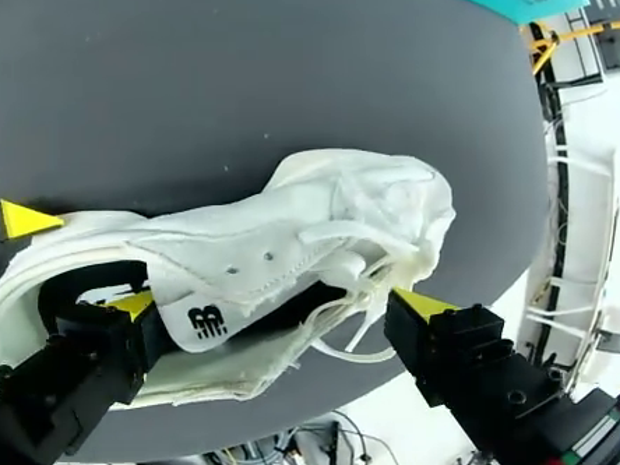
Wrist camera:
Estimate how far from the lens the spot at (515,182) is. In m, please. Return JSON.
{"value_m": 0.327}
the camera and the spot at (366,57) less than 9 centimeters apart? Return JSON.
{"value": false}
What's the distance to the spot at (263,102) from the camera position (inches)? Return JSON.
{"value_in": 6.9}
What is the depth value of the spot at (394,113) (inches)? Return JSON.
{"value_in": 8.7}
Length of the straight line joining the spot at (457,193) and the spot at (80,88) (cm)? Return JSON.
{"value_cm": 32.6}
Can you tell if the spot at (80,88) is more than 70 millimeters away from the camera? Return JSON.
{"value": true}
